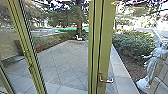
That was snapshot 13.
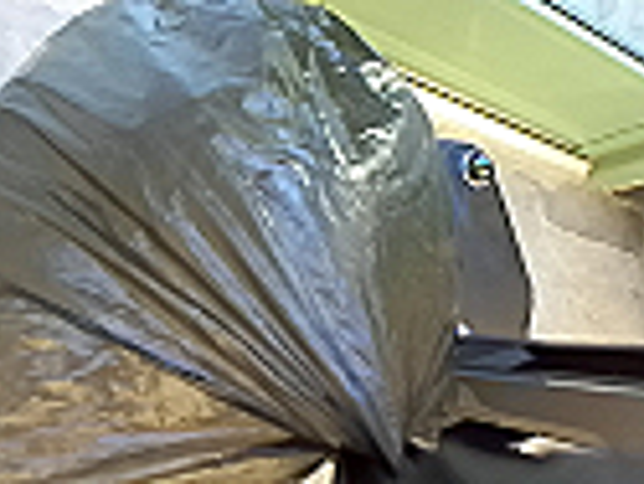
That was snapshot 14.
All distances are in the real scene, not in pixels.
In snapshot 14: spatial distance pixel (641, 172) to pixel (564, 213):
0.25 m
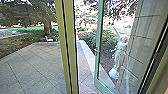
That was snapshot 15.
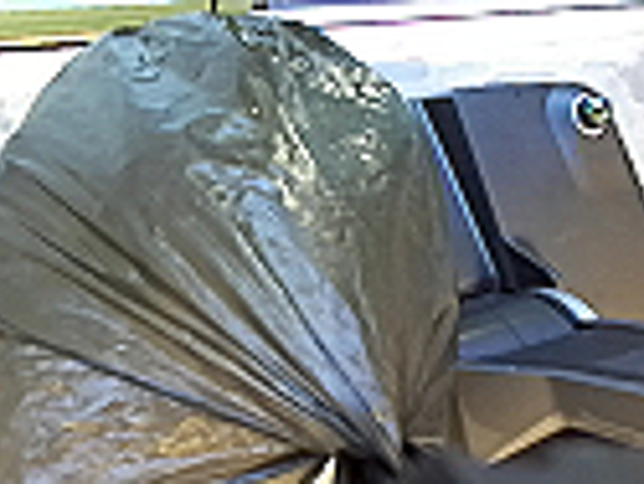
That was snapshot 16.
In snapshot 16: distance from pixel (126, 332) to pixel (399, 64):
0.86 m
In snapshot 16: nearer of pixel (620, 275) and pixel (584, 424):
pixel (584, 424)
